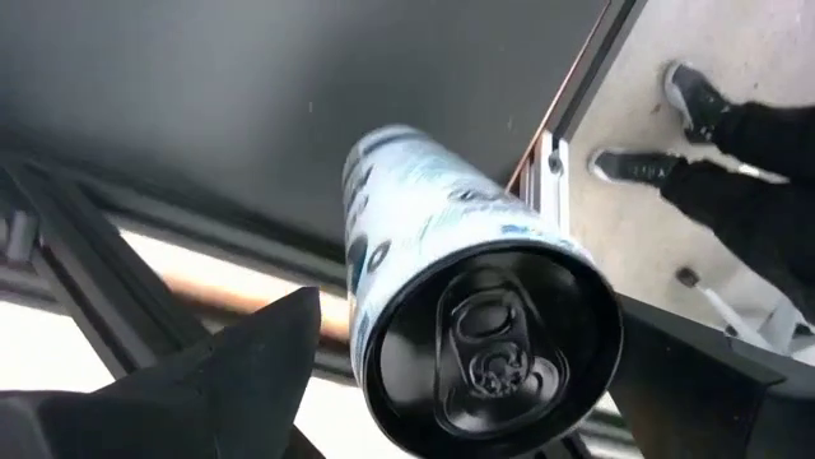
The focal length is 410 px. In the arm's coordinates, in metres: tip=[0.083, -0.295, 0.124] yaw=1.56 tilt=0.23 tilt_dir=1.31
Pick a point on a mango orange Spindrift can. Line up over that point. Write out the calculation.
Mango orange Spindrift can: pixel (488, 323)
Going straight down, the gripper lands at: (449, 305)
Gap right in the picture: about -0.001 m
Gap up in the picture: about 0.014 m, after correcting for the viewing angle (in raw pixels, the point is below the landing spot)
Picture right, in the arm's axes = (cos(yaw), sin(yaw)) = (cos(1.56), sin(1.56)) = (0.011, 1.000)
Picture up, in the arm's axes = (-sin(yaw), cos(yaw)) = (-1.000, 0.011)
Move = gap right * picture right + gap up * picture up = -0.001 * (0.011, 1.000) + 0.014 * (-1.000, 0.011) = (-0.014, -0.001) m
Goal = tip + move = (0.083, -0.295) + (-0.014, -0.001) = (0.069, -0.296) m
Distance to move = sqrt((-0.014)^2 + (-0.001)^2) = 0.014 m
Lined up already (within 0.02 m)? 0.014 < 0.02, so yes
